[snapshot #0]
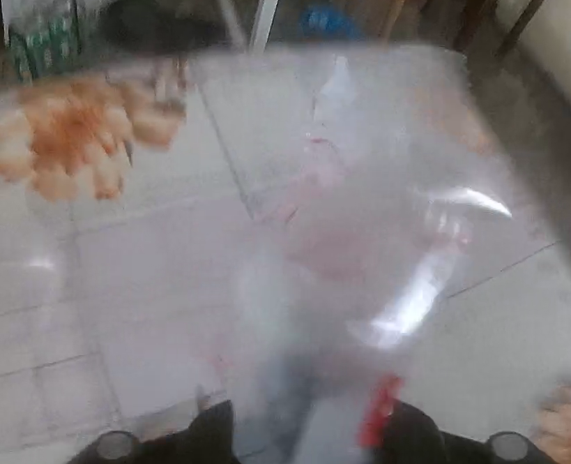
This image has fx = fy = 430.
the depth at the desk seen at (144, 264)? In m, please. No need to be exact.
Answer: 0.21 meters
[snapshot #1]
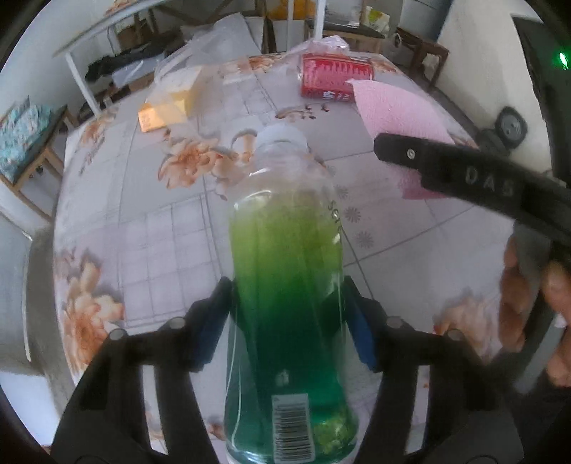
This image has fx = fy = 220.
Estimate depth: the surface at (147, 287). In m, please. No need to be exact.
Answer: 0.16 meters
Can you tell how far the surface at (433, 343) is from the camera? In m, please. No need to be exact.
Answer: 0.06 meters
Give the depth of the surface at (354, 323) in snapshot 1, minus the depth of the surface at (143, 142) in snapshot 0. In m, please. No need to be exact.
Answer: -0.15 meters
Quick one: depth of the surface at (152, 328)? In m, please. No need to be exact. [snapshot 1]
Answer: 0.15 meters
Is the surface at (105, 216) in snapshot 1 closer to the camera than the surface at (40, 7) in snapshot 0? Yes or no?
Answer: Yes
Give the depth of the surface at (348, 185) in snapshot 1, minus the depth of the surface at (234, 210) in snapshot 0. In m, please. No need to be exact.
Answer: -0.04 meters
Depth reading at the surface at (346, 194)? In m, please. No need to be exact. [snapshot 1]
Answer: 0.20 meters
